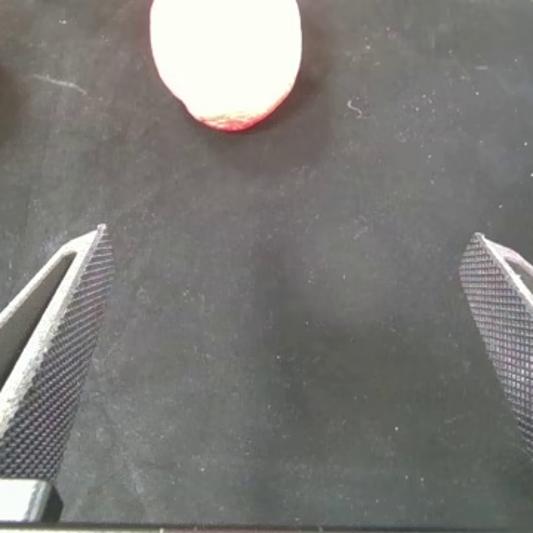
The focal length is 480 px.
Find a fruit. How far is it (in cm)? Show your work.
Pixel: (227, 42)
Opposite edges: (157, 65), (299, 65)
Size in pixels = 299 - 157 = 142 px
Physical size ≈ 6.4 cm
Distance from the camera = focal length * physical size / size in pixels = 480 * 6.4 / 142 = 21.6 cm
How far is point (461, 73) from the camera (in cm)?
25.7
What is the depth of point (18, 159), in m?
0.235
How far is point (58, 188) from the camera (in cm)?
23.0
